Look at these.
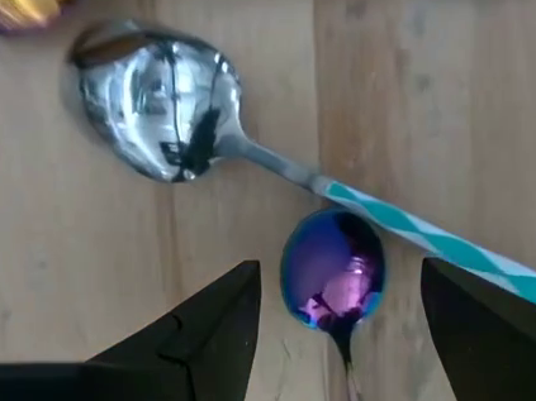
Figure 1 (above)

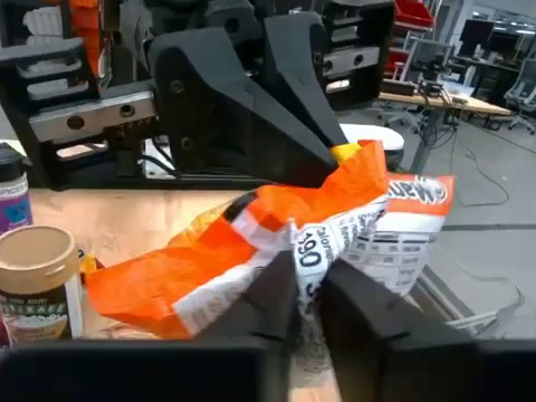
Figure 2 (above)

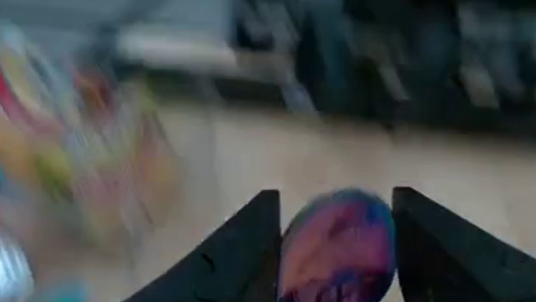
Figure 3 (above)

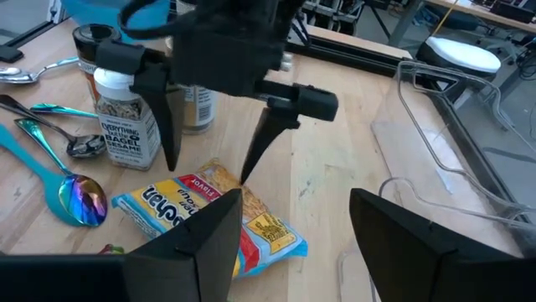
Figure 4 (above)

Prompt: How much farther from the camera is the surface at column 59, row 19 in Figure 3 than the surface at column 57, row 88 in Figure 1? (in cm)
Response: 274.8 cm

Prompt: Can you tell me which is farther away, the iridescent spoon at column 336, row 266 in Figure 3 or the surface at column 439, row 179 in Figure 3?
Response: the surface at column 439, row 179 in Figure 3

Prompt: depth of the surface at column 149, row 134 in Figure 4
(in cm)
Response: around 27.1 cm

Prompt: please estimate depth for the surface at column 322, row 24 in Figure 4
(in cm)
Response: around 203.1 cm

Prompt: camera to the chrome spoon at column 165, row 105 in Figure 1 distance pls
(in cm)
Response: around 11.3 cm

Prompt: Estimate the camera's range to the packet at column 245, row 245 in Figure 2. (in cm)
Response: around 11.2 cm

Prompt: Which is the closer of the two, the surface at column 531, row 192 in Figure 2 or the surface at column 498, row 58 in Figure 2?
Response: the surface at column 531, row 192 in Figure 2

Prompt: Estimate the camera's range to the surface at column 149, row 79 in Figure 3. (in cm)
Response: around 65.7 cm

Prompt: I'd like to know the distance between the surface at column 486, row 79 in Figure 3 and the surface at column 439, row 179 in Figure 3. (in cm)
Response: around 24.1 cm

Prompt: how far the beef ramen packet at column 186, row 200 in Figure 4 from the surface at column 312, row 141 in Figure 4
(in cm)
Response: around 21.6 cm

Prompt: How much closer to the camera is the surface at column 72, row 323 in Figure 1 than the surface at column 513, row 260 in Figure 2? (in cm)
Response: 211.4 cm

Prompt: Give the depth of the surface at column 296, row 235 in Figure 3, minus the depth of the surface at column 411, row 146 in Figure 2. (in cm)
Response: -337.7 cm

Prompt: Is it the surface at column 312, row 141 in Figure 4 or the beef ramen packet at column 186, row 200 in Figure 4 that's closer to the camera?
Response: the beef ramen packet at column 186, row 200 in Figure 4

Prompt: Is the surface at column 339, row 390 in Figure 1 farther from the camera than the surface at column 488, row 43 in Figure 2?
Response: no

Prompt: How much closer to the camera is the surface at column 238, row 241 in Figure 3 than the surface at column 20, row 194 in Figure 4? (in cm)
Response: 17.3 cm

